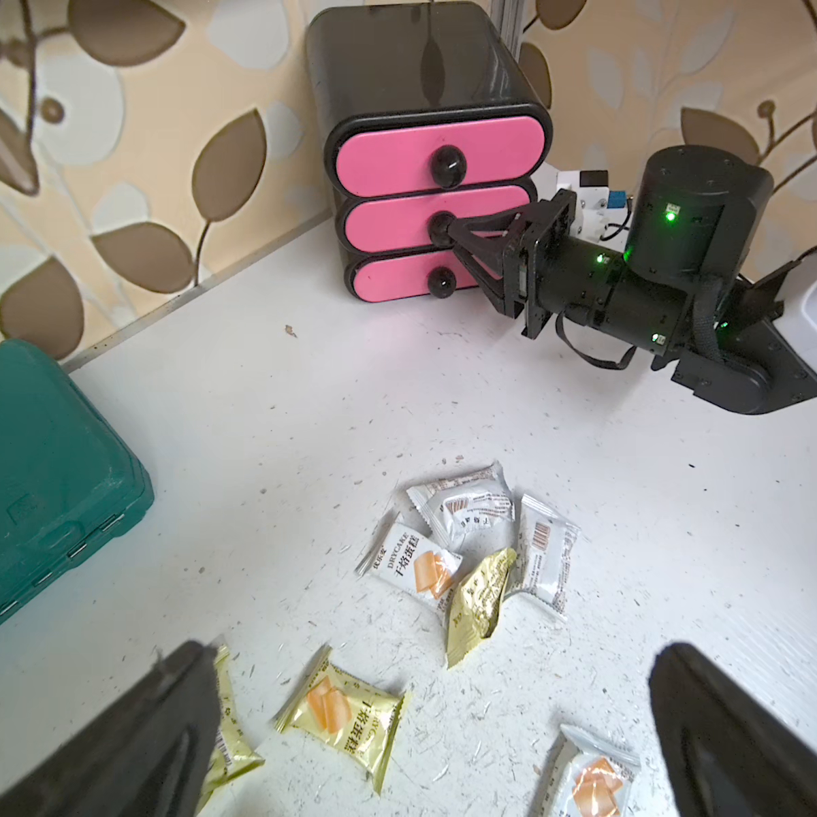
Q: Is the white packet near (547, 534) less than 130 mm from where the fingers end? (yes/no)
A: no
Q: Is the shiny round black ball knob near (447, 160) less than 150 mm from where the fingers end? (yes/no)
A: no
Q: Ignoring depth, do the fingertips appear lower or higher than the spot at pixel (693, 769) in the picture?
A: higher
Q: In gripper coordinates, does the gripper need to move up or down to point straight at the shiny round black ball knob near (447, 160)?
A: up
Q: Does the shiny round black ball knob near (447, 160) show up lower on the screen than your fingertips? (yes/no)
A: no
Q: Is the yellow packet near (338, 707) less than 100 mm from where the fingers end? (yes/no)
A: no
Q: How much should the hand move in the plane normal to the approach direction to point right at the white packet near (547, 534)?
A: right by 86 mm / down by 161 mm
